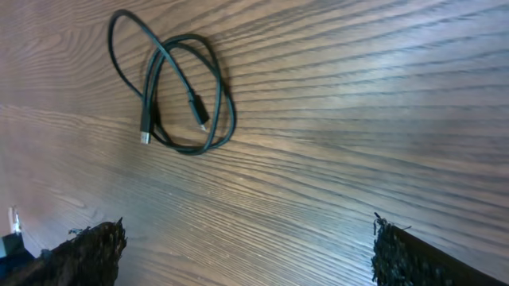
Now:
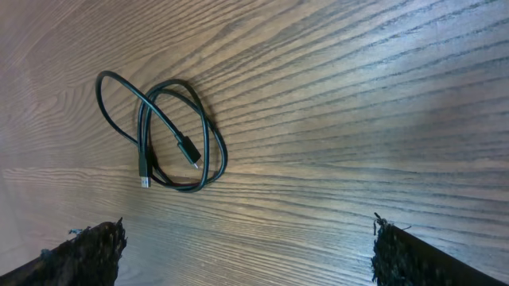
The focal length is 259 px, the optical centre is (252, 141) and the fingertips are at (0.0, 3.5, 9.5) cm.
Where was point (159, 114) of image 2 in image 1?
[176, 68]
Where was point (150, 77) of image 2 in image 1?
[166, 28]
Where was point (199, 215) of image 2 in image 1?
[195, 180]
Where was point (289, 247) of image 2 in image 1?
[283, 224]
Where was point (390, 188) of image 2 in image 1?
[401, 181]
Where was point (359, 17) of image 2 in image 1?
out of view
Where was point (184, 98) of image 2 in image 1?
[201, 56]
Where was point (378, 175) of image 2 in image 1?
[392, 166]
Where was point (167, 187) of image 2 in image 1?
[167, 146]
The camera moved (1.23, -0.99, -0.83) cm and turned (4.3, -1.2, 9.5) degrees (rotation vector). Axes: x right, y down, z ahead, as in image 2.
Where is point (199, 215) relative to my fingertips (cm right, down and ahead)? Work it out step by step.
Match in image 1: (195, 180)
Lens distortion: small
With the camera's turn undone = (195, 180) rotated by (-4.3, 1.2, -9.5) degrees = (209, 208)
Disparity in x = 209 − 199 = 10 px
Pixels from centre = 209 − 252 = -43 px
Depth = (focal length × move right − pixels from centre × move ahead) / disparity = (259 × 1.23 − (-43) × (-0.83)) / 10 = (318.57 − 35.69) / 10 = 282.88 / 10 = 28.3 cm
Right of the camera = (x − centre x) × depth / focal length = (199 − 252) × 28.3 / 259 = -5.8 cm
Down from the camera = (y − centre y) × depth / focal length = (215 − 141) × 28.3 / 259 = 8.1 cm
From the fingertips = (right, down, depth) − fingertips = (-5.8, 8.1, 28.3) − (0.0, 3.5, 9.5) = (-5.8, 4.6, 18.8) cm
If I closed now, would that point be between the fingertips? no
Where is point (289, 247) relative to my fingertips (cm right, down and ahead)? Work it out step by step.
Match in image 1: (283, 224)
Lens distortion: small
With the camera's turn undone = (283, 224) rotated by (-4.3, 1.2, -9.5) degrees = (305, 239)
Disparity in x = 305 − 289 = 16 px
Pixels from centre = 305 − 252 = 53 px
Depth = (focal length × move right − pixels from centre × move ahead) / disparity = (259 × 1.23 − 53 × (-0.83)) / 16 = (318.57 − (-43.99)) / 16 = 362.56 / 16 = 22.7 cm
Right of the camera = (x − centre x) × depth / focal length = (289 − 252) × 22.7 / 259 = 3.2 cm
Down from the camera = (y − centre y) × depth / focal length = (247 − 141) × 22.7 / 259 = 9.3 cm
From the fingertips = (right, down, depth) − fingertips = (3.2, 9.3, 22.7) − (0.0, 3.5, 9.5) = (3.2, 5.8, 13.2) cm
If I closed now, would that point be between the fingertips? no
